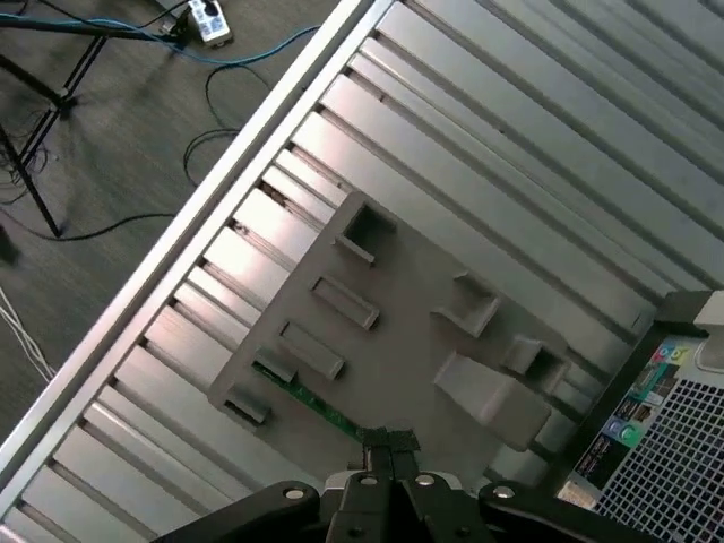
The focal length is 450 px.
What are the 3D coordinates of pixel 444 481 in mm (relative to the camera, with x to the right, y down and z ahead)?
(22, 53, 117)

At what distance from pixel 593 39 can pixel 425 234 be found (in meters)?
0.22

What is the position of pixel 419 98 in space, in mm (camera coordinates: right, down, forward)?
(49, -150, 373)

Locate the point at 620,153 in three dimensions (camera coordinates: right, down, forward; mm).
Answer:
(220, -105, 375)

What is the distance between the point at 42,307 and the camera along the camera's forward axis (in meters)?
1.18

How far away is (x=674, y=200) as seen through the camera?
376 millimetres

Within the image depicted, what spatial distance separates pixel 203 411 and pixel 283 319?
0.326 ft

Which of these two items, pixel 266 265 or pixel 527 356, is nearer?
pixel 527 356

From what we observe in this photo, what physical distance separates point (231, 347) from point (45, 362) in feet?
3.62

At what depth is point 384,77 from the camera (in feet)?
1.23

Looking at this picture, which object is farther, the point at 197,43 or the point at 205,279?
the point at 197,43

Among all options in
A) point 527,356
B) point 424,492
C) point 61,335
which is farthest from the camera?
point 61,335

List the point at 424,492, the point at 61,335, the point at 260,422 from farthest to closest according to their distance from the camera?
the point at 61,335 > the point at 260,422 > the point at 424,492

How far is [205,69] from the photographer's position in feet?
3.96

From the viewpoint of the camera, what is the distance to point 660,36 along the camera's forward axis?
0.38 m

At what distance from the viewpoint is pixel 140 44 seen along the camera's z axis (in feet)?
3.93

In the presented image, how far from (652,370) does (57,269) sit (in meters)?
1.33

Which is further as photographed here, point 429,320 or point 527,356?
point 429,320

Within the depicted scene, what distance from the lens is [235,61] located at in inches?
47.72

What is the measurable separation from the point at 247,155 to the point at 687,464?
37.4 cm

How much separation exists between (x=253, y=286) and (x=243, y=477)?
0.15 m

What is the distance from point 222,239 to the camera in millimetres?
363

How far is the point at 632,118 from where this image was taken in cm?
37.6
